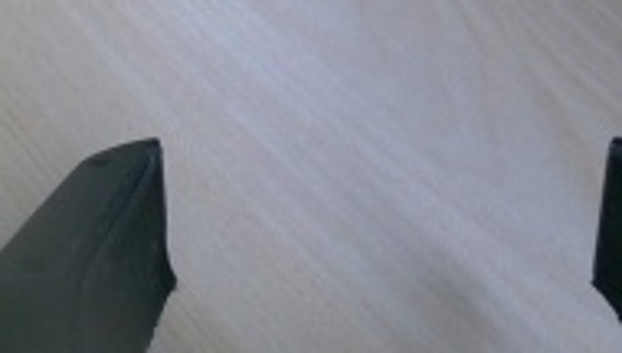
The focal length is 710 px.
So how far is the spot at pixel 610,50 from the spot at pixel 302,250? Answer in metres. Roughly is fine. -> 0.09 m
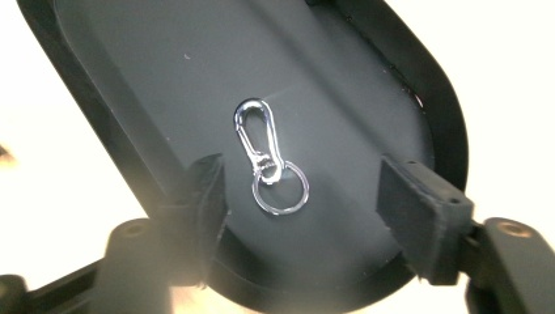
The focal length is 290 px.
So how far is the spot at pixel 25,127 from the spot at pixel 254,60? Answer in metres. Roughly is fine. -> 0.14 m
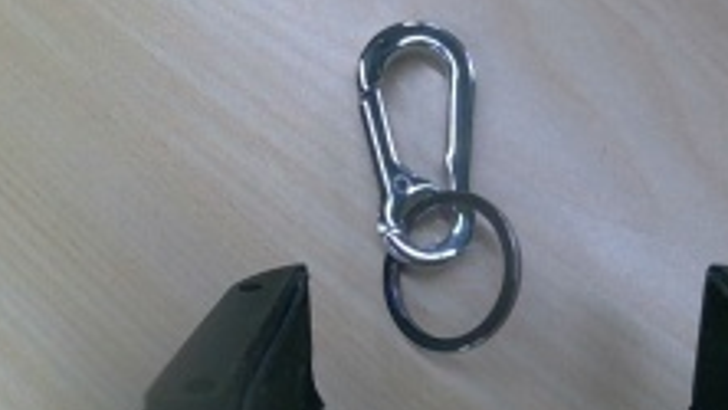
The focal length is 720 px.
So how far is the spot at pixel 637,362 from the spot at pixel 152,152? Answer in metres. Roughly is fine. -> 0.11 m
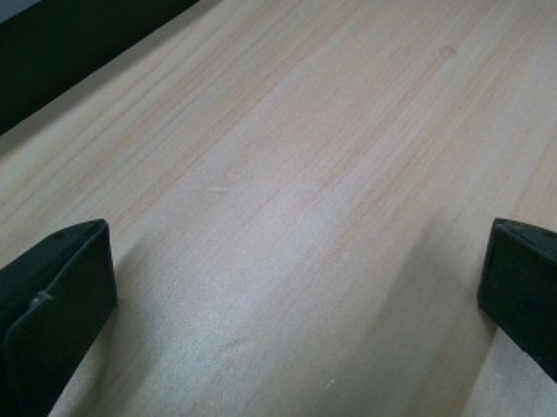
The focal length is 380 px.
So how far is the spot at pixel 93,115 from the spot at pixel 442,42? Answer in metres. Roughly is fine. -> 0.13 m
